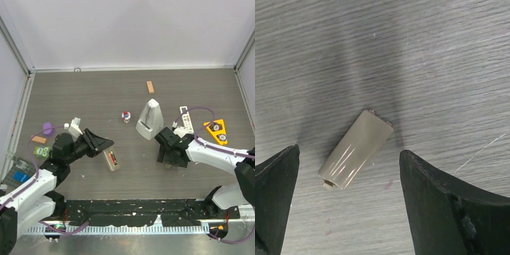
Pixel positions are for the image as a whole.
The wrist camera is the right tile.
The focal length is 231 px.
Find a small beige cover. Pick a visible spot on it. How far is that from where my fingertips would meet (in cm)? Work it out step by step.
Where the fingertips would meet: pixel (348, 154), depth: about 14.9 cm
Small beige cover: pixel (356, 150), depth: about 15.5 cm
Forward = object depth - fingertip depth = 15.5 - 14.9 = 0.6 cm
Right of the fingertips: about 0.5 cm
Down from the fingertips: about -0.2 cm
Straight-line distance = sqrt(forward^2 + right^2 + down^2) = sqrt(0.6^2 + 0.5^2 + (-0.2)^2) = 0.8 cm
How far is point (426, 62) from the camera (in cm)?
12.9
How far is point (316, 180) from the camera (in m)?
0.170
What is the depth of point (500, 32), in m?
0.120
